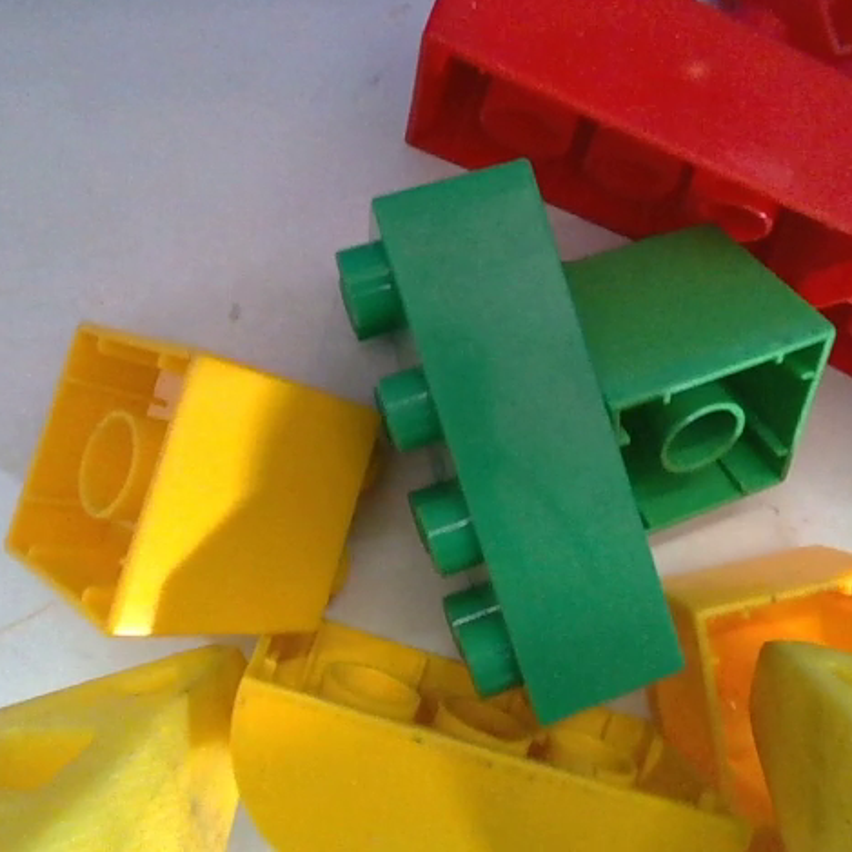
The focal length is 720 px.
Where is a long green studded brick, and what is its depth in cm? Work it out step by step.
Location: (567, 620)
Endpoints: (423, 188), (585, 708)
Size in pixels = √((585 - 423)² + (708 - 188)²) = 545 px
True size ≈ 6.1 cm
Distance from the camera = focal length · true size / size in pixels = 720 · 6.1 / 545 = 8.1 cm
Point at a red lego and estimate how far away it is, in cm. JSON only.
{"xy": [660, 115], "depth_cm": 8.5}
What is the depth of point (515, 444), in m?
0.08
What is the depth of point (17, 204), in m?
0.10
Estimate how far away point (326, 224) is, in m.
0.11
